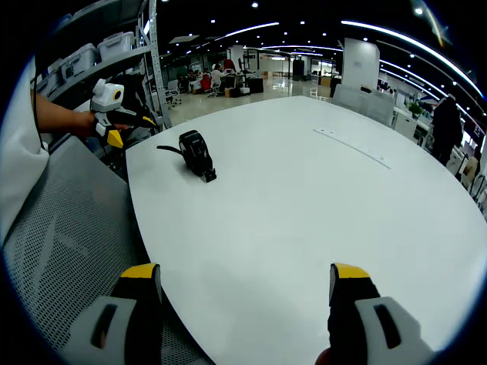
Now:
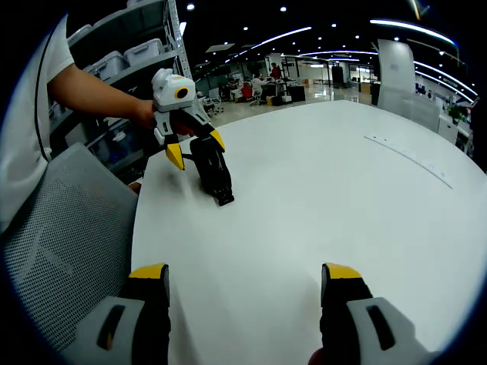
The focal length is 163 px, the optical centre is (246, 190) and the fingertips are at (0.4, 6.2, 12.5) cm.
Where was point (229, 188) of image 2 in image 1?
[212, 170]
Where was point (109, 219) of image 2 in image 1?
[111, 206]
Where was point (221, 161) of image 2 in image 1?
[206, 150]
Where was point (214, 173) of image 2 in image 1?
[199, 160]
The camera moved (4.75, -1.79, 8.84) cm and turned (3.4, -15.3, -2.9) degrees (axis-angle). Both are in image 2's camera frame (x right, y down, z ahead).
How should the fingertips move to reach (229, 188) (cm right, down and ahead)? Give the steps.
Same point in image 1: (212, 170)
Lens distortion: small
With the camera's turn undone = (212, 170) rotated by (-3.4, 15.3, 2.9) degrees = (257, 180)
Shift in x = 257 - 229 = 28 px
Pixels from centre = 257 - 246 = 11 px
Depth = (focal length * move right - pixels from centre * move ahead) / shift = (163 * 4.75 - 11 * 8.84) / 28 = (774.25 - 97.24) / 28 = 677.01 / 28 = 24.2 cm
Right of the camera = (x - centre x) * depth / focal length = (229 - 246) * 24.2 / 163 = -2.5 cm
Down from the camera = (y - centre y) * depth / focal length = (188 - 190) * 24.2 / 163 = -0.3 cm
Offset = (right, down, depth) - fingertips = (-2.5, -0.3, 24.2) - (0.4, 6.2, 12.5) = (-2.9, -6.5, 11.7) cm
Between the fingers? no
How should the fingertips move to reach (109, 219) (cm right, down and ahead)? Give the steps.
Same point in image 1: (111, 206)
Lens distortion: too large to triangulate
Estimated depth ≈ 20.5 cm
Right of the camera ≈ -23.9 cm
Down from the camera ≈ 5.1 cm
Offset = (right, down, depth) - fingertips = (-23.9, 5.1, 20.5) - (0.4, 6.2, 12.5) = (-24.3, -1.1, 8.0) cm
Between the fingers? no
